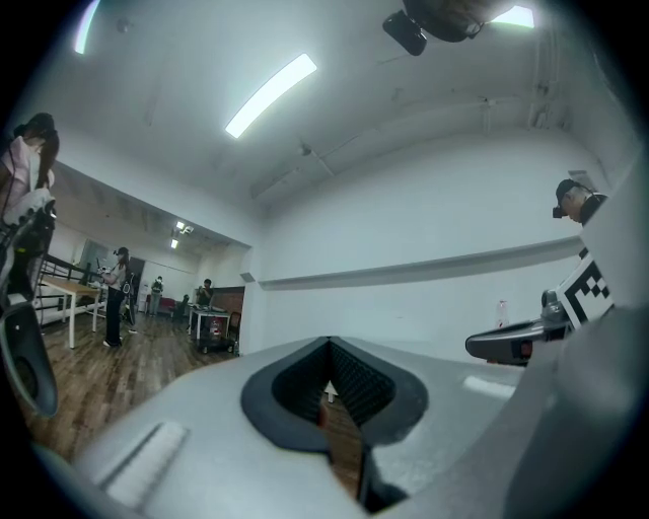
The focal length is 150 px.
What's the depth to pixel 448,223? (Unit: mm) 1129 millimetres.
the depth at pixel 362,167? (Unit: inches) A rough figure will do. 74 inches.
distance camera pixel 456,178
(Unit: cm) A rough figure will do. 114 centimetres.
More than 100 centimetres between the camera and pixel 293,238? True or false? True.
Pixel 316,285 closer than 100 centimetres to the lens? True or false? False.
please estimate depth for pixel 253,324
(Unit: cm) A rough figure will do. 231 centimetres.
